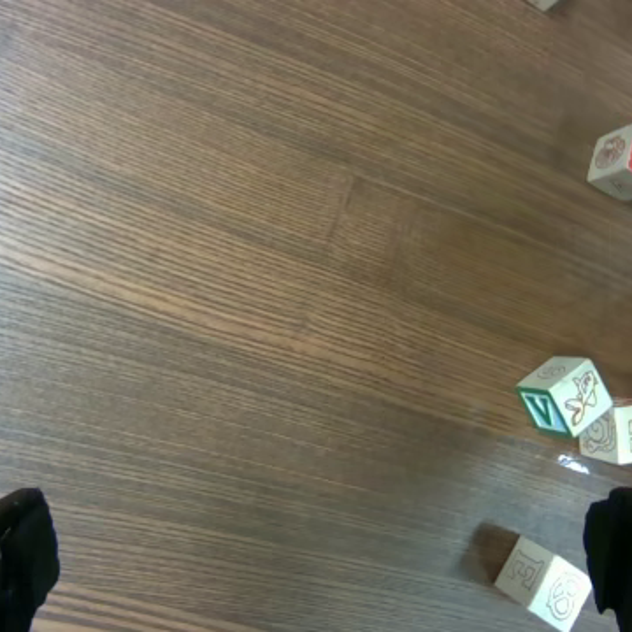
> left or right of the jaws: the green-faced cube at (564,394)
Right, I think.
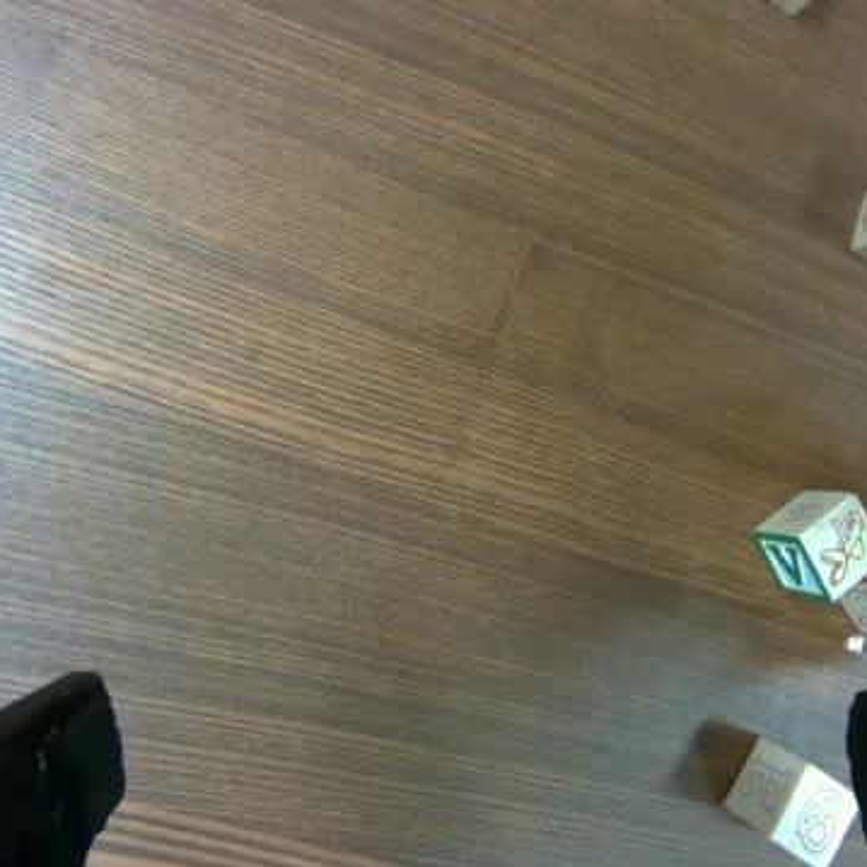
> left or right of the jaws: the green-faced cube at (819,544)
Right, I think.
